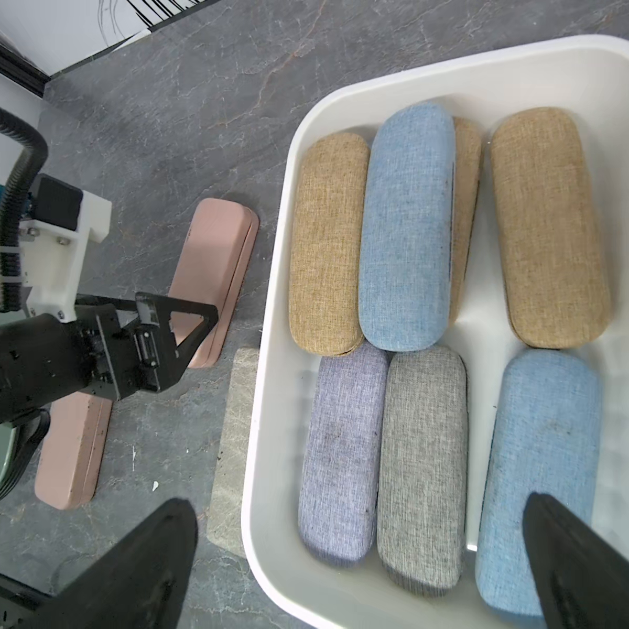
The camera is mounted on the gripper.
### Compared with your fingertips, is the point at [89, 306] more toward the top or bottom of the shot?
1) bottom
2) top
2

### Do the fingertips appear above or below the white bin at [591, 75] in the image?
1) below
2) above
1

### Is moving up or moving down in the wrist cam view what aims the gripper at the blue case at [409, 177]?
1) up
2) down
1

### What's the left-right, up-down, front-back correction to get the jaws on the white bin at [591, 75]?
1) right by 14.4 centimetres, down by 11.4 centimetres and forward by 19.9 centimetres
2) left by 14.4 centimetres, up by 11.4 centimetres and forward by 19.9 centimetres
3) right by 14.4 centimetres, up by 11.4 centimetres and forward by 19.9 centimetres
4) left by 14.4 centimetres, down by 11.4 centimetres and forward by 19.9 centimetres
3

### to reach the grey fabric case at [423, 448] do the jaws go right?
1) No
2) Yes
2

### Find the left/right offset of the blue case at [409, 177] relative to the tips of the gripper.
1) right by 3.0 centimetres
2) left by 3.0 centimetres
1

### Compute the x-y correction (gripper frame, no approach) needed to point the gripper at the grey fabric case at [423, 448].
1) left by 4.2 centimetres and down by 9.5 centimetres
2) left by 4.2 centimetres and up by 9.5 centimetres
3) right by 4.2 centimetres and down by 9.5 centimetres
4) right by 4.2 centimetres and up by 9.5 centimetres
3

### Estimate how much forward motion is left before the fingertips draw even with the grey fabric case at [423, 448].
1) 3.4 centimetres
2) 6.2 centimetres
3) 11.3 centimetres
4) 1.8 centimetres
3

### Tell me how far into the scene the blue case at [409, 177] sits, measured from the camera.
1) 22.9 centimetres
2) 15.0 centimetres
1

